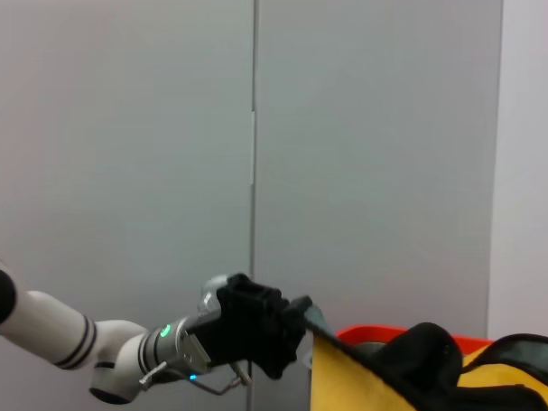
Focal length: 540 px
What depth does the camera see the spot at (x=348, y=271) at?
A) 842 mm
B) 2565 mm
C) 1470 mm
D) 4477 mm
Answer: A
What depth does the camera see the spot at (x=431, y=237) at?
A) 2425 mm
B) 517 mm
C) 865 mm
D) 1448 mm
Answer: C
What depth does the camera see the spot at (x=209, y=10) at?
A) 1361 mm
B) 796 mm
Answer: B
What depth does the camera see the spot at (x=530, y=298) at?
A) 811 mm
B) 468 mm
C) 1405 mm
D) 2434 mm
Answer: A
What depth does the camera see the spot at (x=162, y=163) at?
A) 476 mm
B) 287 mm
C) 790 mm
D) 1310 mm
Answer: C
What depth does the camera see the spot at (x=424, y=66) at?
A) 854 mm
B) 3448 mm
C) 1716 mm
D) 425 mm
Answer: A
